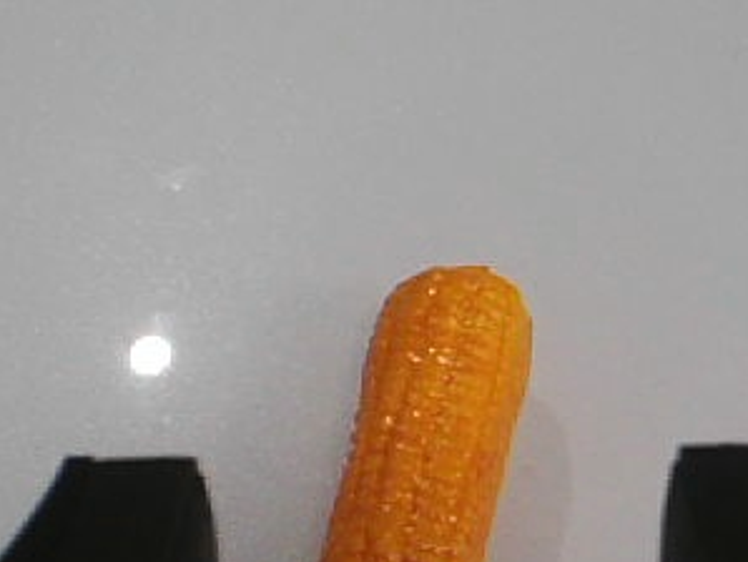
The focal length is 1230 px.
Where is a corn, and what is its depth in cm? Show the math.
Location: (448, 360)
Edge pixels: (333, 514), (484, 549)
Span in the image = sqrt((484 - 333)^2 + (549 - 514)^2) = 155 px
Actual span ≈ 3.8 cm
Depth = focal length * actual span / span in the image = 1230 * 3.8 / 155 = 30.2 cm
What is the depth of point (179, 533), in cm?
10.0
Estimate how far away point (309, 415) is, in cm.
36.2
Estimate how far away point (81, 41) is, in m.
0.458
